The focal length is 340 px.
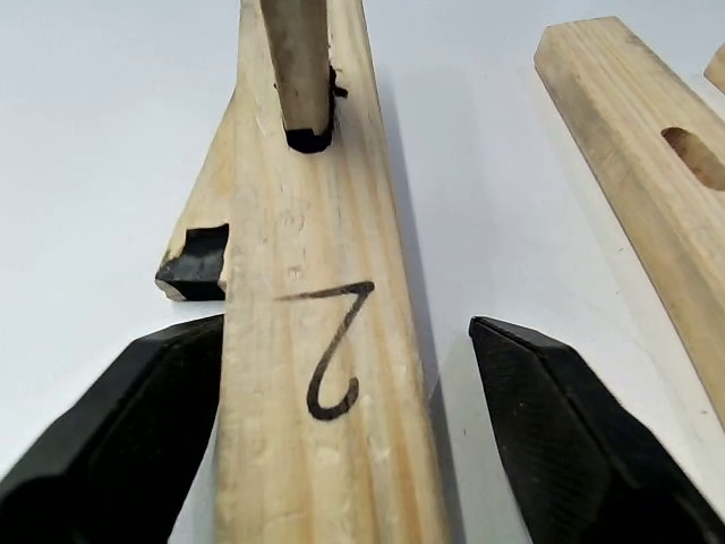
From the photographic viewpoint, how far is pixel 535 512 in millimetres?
66

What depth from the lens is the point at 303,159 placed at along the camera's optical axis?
91mm

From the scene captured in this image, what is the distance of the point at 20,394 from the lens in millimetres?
95

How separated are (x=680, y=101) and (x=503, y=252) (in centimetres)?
9.3

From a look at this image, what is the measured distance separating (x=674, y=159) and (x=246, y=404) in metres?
0.15

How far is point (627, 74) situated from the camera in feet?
0.46

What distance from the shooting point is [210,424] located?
0.264 feet

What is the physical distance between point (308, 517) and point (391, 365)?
3.2 cm

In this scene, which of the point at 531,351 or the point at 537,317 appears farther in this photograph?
the point at 537,317

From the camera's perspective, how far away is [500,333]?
81 mm

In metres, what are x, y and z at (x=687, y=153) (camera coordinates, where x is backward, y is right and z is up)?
(-0.125, 0.119, 0.053)

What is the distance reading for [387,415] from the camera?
7.0 cm

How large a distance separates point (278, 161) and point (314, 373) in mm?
56

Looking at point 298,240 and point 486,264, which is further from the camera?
point 486,264

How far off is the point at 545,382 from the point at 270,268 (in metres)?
0.06

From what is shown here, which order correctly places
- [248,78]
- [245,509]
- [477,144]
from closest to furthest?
[245,509] → [248,78] → [477,144]

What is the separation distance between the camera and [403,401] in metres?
0.07

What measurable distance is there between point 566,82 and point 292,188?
0.462 ft

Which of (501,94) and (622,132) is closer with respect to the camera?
(622,132)

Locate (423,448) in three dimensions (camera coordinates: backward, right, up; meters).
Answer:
(-0.068, 0.012, -0.030)

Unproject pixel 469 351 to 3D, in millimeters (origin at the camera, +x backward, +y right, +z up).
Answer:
(-105, 33, -17)

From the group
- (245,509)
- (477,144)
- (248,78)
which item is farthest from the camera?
(477,144)

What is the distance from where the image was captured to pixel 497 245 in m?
0.12
